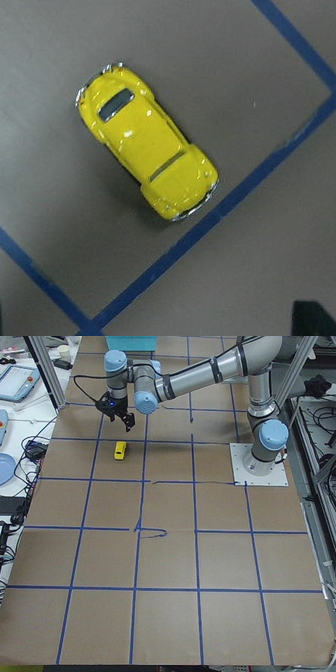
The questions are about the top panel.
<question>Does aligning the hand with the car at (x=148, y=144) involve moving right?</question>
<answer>Yes</answer>
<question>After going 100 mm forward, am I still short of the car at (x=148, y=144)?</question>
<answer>Yes</answer>
